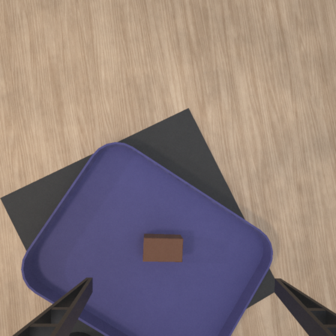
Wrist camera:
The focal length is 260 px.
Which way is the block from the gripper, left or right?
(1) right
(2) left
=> (2)
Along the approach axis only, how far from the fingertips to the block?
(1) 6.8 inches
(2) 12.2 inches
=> (1)
